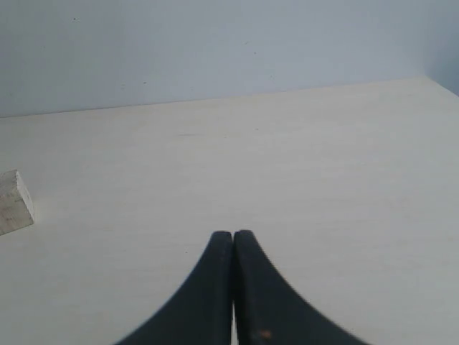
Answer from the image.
Depth-wise, along the approach, the wood cube located at (14, 202) lies in front of the fingers by 0.257 meters.
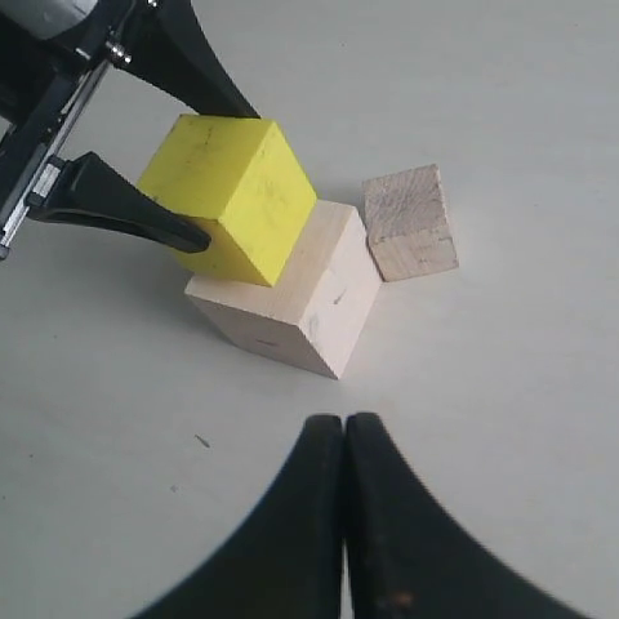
Depth-wise, along the approach, the yellow cube located at (241, 194) lies in front of the fingers by 0.189 meters.
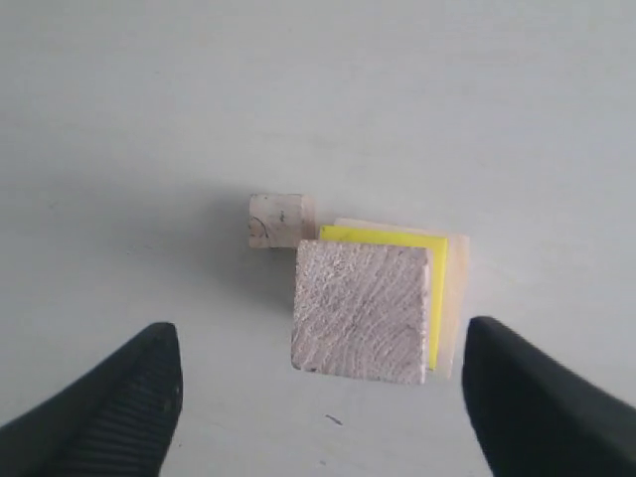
Depth-wise, along the approach, the smallest cube located at (280, 219) lies in front of the fingers by 0.228 meters.
